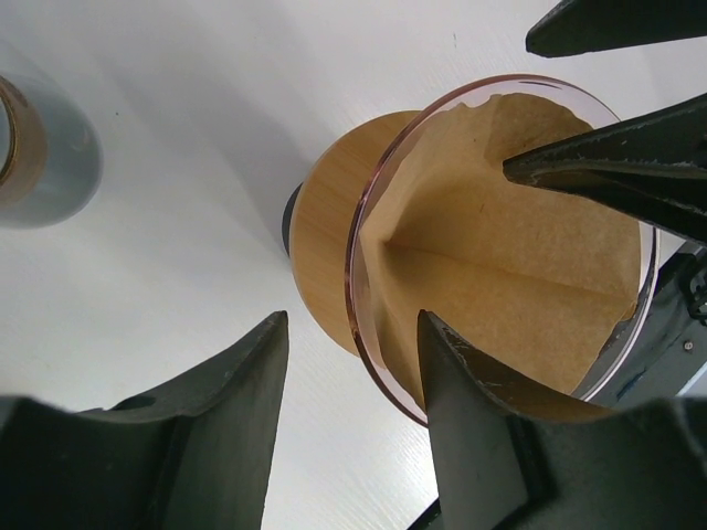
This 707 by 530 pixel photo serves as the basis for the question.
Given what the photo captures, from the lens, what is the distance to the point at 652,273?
0.16 metres

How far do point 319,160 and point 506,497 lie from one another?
0.489 ft

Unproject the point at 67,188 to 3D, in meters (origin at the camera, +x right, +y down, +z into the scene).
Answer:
(-0.183, -0.051, 0.271)

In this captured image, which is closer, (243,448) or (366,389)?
(243,448)

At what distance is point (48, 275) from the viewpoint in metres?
0.28

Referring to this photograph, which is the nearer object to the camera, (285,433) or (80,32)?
(80,32)

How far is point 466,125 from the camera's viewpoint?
0.14 meters

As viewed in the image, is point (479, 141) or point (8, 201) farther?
point (8, 201)

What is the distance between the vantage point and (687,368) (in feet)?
1.56

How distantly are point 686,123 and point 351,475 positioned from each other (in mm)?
351

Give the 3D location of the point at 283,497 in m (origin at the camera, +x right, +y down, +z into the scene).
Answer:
(-0.060, 0.187, 0.350)

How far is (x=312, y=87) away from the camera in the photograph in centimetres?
31.4

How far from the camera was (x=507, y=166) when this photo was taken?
0.16m

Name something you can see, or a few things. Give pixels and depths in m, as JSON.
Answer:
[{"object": "grey-topped cylindrical container", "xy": [44, 155], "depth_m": 0.208}]

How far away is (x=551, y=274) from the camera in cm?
17.0

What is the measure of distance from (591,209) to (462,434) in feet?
0.36

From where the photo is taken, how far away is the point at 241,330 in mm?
321

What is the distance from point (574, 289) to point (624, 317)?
19 mm
